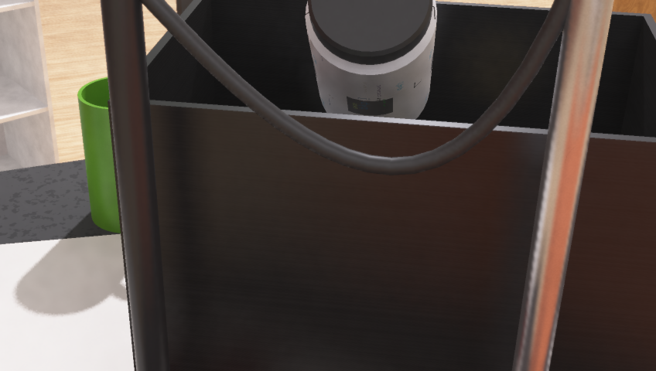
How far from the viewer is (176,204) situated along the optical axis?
49.3cm

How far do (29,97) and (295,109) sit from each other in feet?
4.628

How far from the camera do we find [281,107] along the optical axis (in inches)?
26.52

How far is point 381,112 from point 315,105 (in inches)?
4.13

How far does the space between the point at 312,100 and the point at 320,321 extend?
20.3 centimetres

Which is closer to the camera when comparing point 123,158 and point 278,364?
point 123,158

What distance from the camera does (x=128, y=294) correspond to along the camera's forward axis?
52.7cm

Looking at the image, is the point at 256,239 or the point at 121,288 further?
the point at 121,288

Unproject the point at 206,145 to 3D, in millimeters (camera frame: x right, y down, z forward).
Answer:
(-62, -20, 474)

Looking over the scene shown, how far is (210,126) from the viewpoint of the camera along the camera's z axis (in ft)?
1.537

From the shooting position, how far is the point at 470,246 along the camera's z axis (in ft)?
1.582

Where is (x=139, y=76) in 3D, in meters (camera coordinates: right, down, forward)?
(-0.084, -0.048, 0.414)

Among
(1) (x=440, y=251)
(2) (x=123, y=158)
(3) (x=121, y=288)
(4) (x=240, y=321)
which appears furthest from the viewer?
(3) (x=121, y=288)

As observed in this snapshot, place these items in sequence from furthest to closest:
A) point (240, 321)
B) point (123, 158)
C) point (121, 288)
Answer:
point (121, 288)
point (240, 321)
point (123, 158)

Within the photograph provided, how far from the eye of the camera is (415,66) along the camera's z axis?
1.732 feet

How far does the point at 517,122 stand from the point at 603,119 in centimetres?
5.8

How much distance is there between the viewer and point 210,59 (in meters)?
0.406

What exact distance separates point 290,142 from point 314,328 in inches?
4.55

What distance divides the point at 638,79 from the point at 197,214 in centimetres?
30.6

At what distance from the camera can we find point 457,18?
0.625 m

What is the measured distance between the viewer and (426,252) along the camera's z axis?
19.19 inches

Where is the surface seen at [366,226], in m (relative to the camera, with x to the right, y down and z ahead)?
(0.020, 0.022, 0.485)

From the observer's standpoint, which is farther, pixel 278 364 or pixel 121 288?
pixel 121 288
